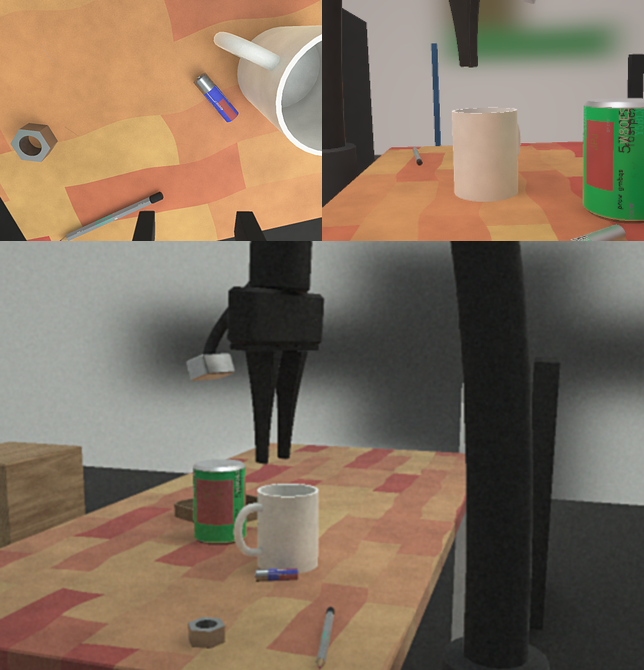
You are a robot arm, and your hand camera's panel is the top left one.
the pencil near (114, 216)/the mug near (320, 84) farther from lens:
the pencil
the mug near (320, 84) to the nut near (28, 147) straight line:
0.281 meters
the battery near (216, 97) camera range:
0.229 meters
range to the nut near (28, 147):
0.263 meters
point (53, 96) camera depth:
0.252 meters
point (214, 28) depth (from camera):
0.223 meters
